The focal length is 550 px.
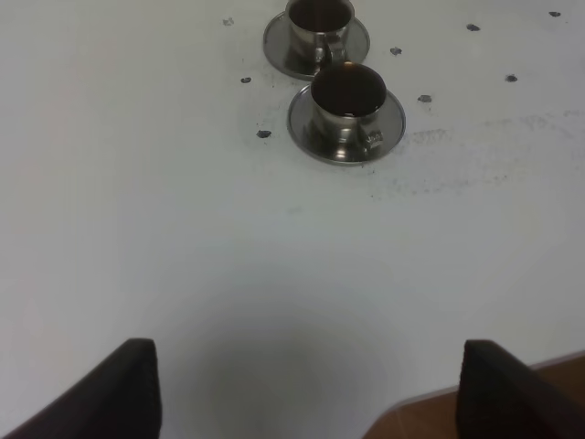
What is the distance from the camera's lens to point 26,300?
1.175 ft

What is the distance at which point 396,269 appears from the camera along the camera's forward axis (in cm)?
37.0

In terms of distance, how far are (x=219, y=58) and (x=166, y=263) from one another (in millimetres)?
194

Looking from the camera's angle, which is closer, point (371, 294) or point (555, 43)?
point (371, 294)

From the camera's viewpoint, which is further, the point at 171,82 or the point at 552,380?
the point at 171,82

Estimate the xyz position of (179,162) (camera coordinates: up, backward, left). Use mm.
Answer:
(40, -415, 84)

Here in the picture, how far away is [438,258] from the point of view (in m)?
0.374

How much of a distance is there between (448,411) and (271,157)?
211mm

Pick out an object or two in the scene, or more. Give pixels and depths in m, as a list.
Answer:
- cups [347,91]: 0.395 m

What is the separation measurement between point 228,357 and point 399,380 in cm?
10.4

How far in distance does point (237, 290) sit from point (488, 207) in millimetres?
186

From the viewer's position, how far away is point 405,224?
0.387 meters

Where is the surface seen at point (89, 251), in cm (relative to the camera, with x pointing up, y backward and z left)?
(-2.3, -37.6, 13.6)

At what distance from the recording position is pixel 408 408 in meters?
0.323

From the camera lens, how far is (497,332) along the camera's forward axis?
1.140 feet

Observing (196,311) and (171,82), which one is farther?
(171,82)

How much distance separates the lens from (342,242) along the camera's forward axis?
380 mm

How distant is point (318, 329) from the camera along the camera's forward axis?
13.71 inches
